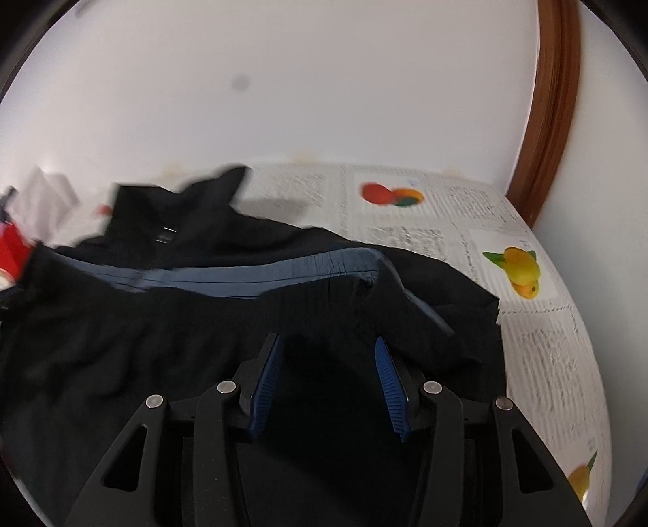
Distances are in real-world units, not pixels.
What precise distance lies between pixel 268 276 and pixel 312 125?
251mm

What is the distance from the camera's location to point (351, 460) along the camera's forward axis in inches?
3.81

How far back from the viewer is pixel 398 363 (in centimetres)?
9.1

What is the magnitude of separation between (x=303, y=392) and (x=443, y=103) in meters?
0.38

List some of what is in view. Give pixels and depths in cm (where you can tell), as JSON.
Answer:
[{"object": "collar", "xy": [219, 191]}, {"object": "bench", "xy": [539, 345], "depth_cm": 15.3}]

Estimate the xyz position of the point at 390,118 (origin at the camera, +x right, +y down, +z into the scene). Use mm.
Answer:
(83, -218, 294)

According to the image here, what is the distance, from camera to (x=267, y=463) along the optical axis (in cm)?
9.5

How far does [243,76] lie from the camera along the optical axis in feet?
0.80

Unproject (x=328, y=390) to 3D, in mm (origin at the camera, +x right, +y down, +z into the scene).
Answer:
(-1, 59, 120)

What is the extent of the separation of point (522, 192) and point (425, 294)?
33.9cm

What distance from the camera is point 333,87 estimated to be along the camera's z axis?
26.3cm

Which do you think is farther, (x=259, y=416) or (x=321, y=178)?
(x=321, y=178)

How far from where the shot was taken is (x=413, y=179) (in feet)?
1.06

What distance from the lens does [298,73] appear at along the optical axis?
0.807ft

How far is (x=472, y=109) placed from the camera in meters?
0.27

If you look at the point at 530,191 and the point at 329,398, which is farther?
the point at 530,191

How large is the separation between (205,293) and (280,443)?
0.380 feet

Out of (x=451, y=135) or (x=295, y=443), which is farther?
(x=451, y=135)
